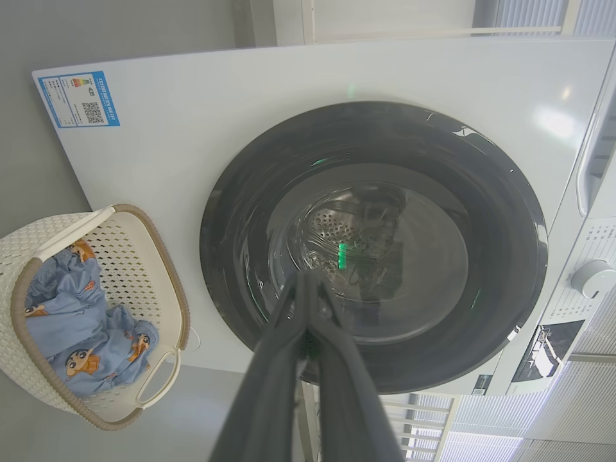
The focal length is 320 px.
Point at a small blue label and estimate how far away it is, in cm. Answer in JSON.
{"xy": [76, 92], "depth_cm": 38.8}
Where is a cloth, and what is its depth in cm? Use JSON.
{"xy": [97, 342], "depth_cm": 43.7}
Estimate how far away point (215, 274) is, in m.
0.478
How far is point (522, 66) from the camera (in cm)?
32.2
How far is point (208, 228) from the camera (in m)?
0.438
